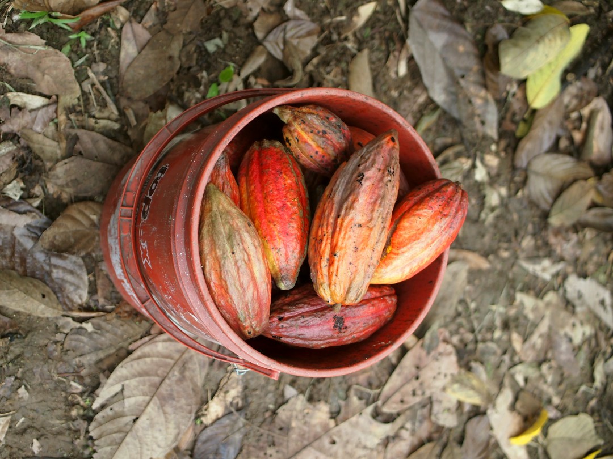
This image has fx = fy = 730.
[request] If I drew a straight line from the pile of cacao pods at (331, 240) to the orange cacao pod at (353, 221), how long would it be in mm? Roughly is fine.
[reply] 28 millimeters
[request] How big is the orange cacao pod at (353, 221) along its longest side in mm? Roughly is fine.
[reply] 168 millimeters
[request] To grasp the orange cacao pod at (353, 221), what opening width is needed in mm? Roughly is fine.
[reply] 71 millimeters
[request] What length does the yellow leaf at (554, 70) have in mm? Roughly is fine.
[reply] 142 millimeters
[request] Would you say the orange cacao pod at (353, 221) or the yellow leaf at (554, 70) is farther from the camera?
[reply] the yellow leaf
